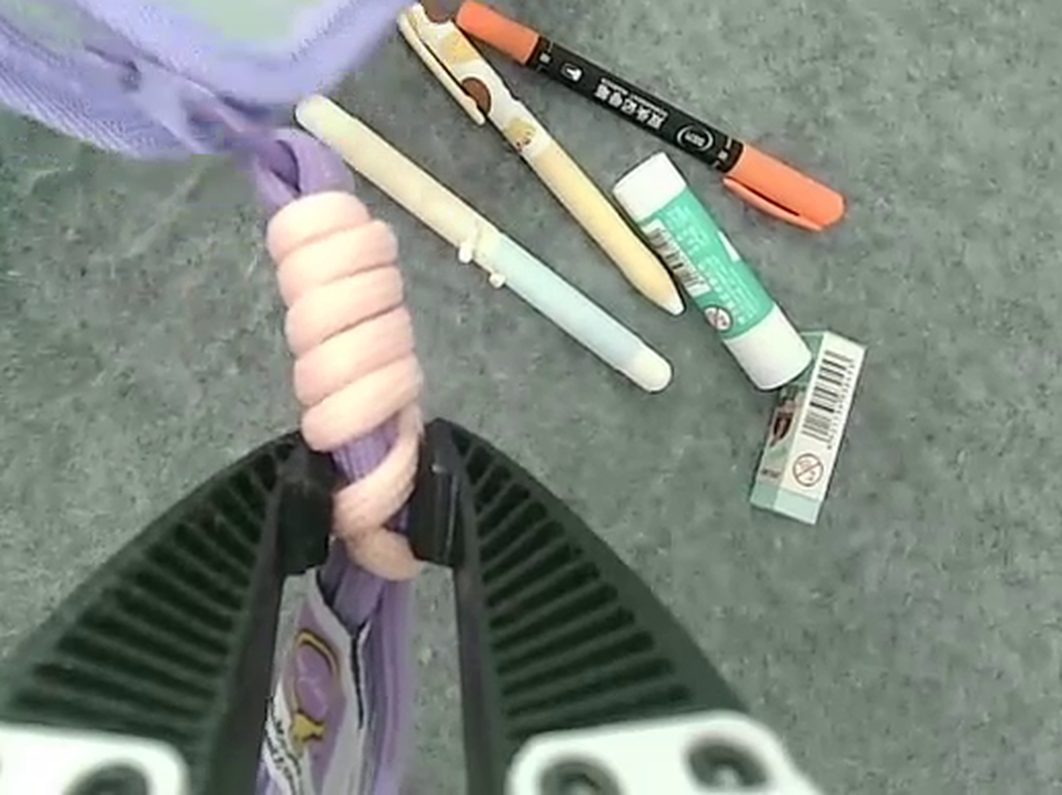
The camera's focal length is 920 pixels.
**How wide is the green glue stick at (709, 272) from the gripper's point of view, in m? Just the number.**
0.020

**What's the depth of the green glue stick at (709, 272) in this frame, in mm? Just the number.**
284

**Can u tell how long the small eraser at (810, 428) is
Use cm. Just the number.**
5.9

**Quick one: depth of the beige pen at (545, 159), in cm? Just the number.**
28.4

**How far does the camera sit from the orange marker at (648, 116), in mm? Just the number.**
291

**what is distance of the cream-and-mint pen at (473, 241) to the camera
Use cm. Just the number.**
27.6

